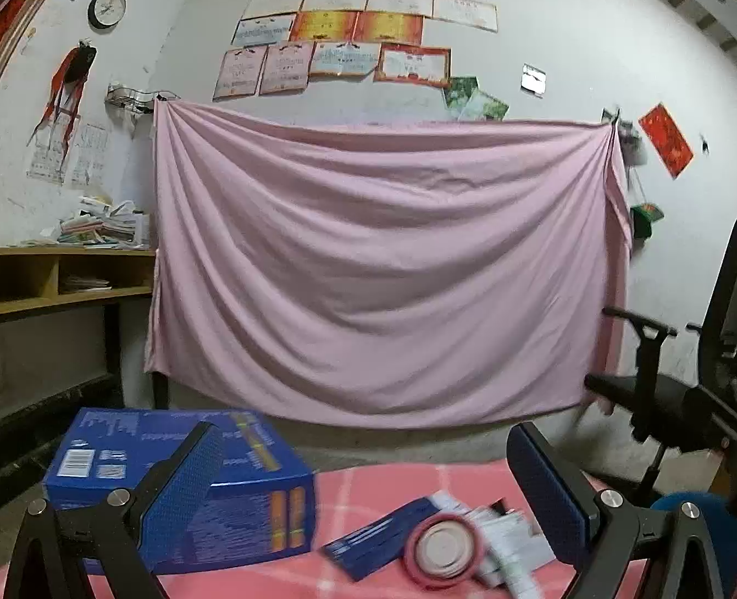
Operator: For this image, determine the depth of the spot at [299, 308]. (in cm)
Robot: 107.1 centimetres
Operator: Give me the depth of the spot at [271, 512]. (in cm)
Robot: 18.1 centimetres
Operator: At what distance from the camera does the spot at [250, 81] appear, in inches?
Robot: 42.8 inches
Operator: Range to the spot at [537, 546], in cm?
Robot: 19.5 centimetres
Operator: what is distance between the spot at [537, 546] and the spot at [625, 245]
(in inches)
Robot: 47.5 inches
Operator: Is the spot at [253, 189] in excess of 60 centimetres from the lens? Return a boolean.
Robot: True
